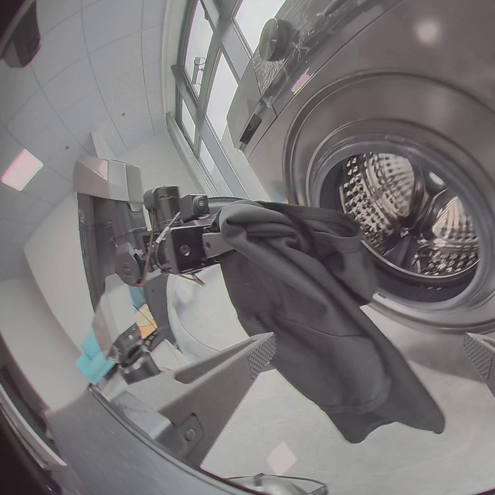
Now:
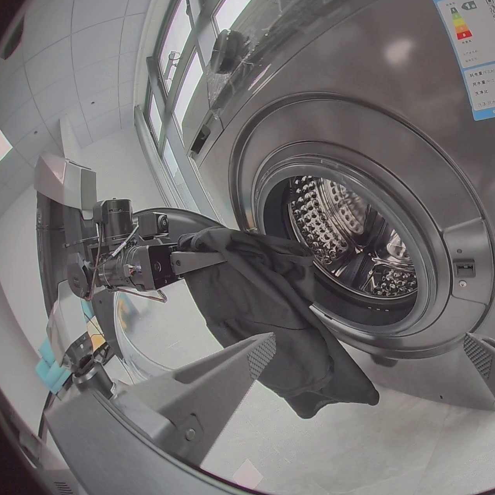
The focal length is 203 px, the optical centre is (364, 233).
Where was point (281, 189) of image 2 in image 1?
[336, 171]
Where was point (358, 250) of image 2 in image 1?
[404, 233]
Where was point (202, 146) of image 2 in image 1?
[252, 136]
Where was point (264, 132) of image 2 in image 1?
[321, 114]
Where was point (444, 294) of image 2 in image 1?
out of view
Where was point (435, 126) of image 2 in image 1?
out of view
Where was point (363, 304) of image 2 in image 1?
[414, 283]
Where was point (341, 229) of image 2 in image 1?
[386, 213]
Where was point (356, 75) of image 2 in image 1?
[418, 52]
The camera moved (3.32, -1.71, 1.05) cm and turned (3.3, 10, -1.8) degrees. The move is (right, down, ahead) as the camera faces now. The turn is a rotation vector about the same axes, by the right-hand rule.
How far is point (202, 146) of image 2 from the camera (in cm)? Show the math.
Same point in image 1: (252, 136)
Lens distortion: too large to triangulate
Estimated depth ≈ 30.5 cm
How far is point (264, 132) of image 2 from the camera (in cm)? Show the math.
Same point in image 1: (321, 114)
Lens distortion: too large to triangulate
Estimated depth ≈ 22.5 cm
